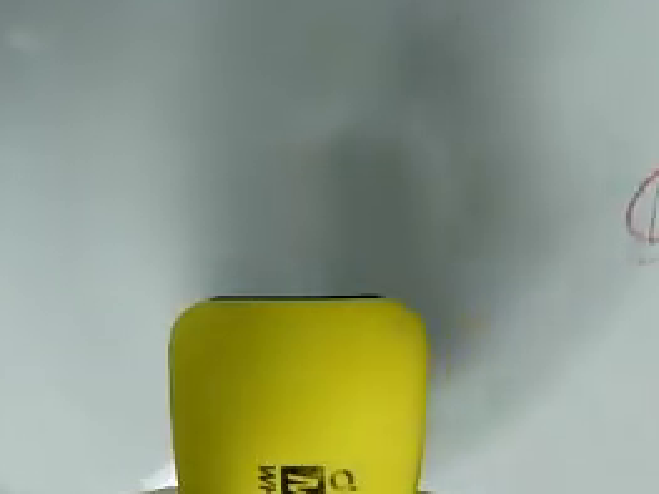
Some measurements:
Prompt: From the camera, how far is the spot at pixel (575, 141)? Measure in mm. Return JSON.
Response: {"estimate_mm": 163}

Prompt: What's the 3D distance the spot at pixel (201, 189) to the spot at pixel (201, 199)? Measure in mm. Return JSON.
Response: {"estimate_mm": 3}

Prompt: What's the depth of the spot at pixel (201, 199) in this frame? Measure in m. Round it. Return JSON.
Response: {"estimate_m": 0.16}

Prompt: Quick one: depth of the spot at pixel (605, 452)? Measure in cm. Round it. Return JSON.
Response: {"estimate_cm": 17}

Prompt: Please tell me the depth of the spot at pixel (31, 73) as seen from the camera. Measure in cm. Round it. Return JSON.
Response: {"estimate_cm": 16}

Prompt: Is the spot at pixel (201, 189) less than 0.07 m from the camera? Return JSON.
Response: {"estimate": false}

